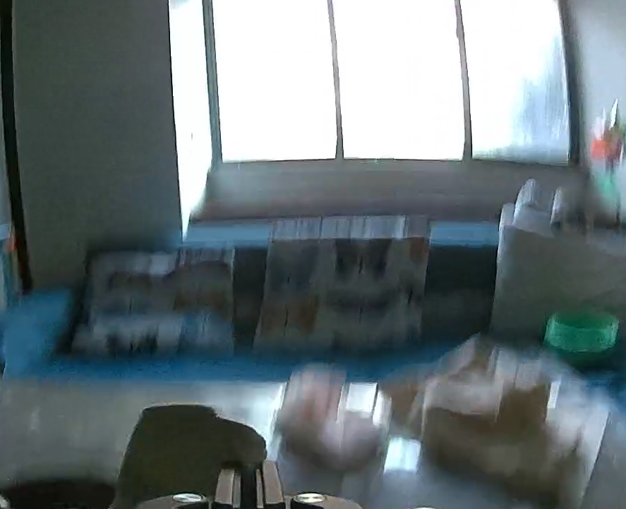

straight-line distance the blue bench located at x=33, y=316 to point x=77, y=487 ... 4.7ft
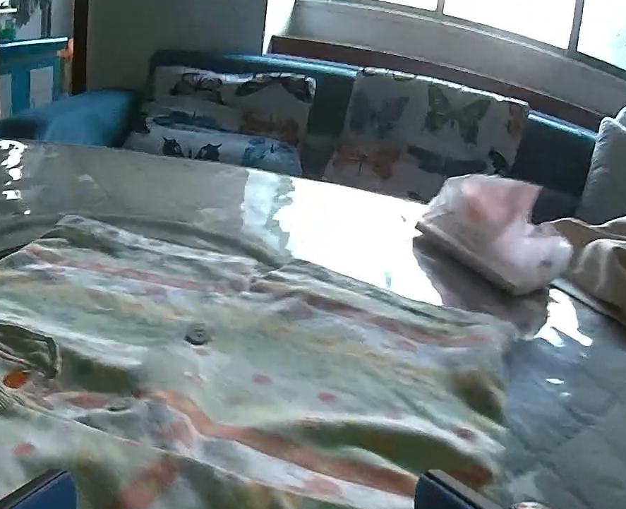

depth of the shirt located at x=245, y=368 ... 0.9ft
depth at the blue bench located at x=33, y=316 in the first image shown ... 5.6ft
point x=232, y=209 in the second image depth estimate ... 1.5ft
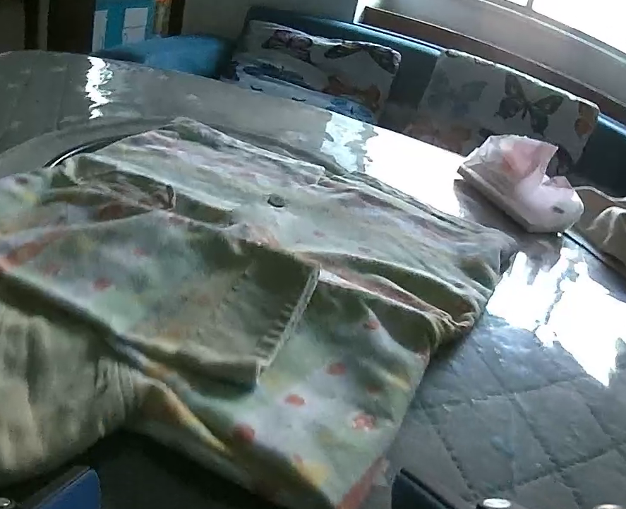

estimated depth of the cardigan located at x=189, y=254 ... 0.9ft
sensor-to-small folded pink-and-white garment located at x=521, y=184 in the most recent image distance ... 1.6ft
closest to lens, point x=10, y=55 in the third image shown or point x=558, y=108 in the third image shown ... point x=10, y=55 in the third image shown
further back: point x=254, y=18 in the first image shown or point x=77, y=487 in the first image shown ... point x=254, y=18 in the first image shown
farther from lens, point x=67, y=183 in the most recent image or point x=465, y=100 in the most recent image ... point x=465, y=100 in the most recent image
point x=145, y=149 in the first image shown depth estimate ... 7.0ft
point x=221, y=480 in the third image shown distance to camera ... 0.6ft
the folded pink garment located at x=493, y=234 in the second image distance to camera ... 1.3ft
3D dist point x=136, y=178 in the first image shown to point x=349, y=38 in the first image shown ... 4.7ft
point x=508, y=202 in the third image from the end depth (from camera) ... 8.7ft
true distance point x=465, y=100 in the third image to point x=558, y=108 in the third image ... 1.1ft
